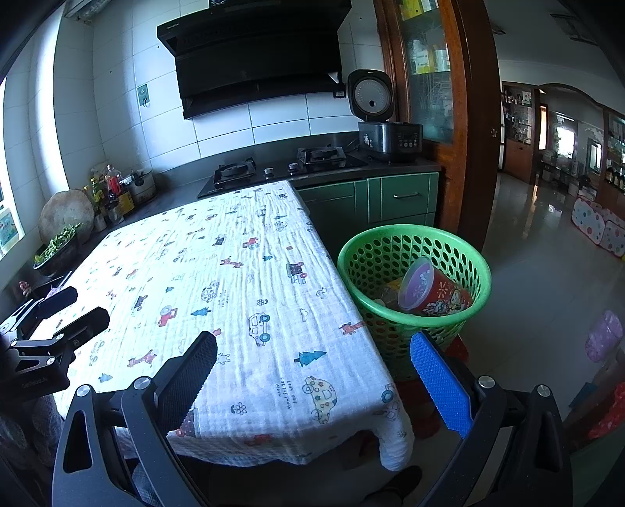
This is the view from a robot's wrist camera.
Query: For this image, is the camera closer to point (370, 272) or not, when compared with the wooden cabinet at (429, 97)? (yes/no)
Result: yes
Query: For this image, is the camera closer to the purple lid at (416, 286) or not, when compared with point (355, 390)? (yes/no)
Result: no
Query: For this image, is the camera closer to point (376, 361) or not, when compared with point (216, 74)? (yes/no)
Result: yes
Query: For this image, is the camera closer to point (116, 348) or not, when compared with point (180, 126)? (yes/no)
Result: yes
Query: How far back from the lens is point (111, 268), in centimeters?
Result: 46.9 centimetres
